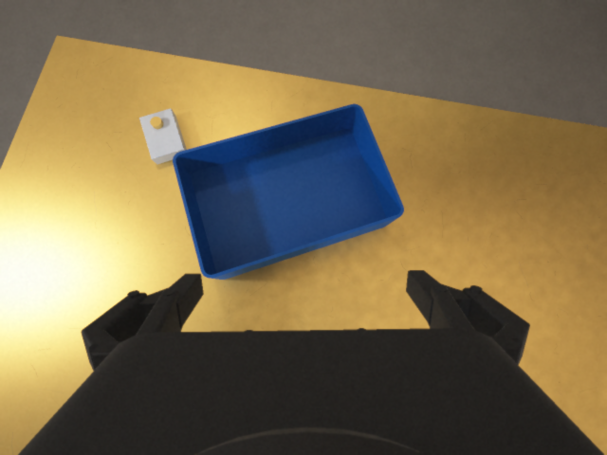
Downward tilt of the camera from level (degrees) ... 78
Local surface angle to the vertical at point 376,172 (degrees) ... 0
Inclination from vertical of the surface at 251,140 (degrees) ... 0
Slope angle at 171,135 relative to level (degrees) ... 0
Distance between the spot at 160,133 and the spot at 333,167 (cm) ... 27.7
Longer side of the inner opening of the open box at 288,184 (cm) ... 27.3
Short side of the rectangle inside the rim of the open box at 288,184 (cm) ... 17.3
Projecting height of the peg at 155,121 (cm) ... 0.8
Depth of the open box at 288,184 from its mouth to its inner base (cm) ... 6.0
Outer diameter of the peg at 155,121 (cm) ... 1.7
